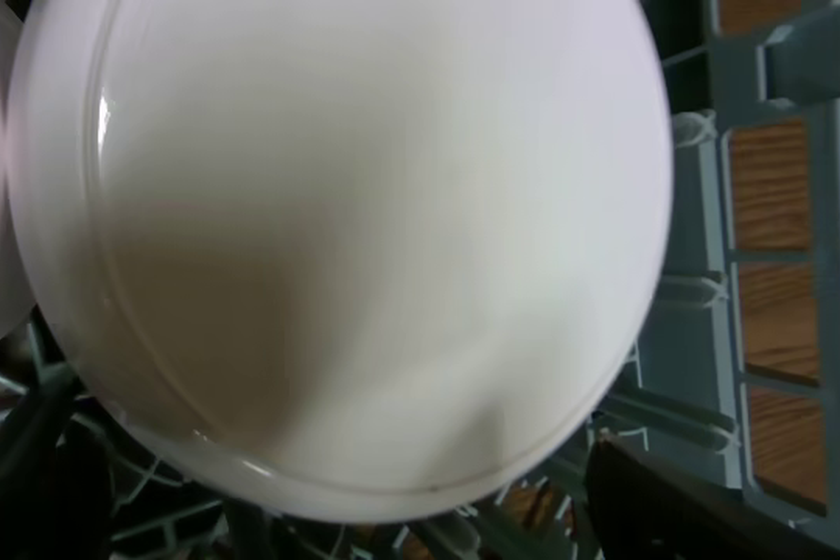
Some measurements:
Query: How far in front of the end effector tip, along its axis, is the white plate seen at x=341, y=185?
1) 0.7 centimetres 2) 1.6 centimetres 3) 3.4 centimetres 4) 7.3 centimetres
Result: 3
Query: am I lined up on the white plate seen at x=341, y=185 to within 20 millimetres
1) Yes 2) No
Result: 2
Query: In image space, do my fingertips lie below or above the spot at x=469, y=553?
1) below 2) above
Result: 2
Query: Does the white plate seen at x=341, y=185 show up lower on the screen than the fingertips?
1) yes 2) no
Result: 2
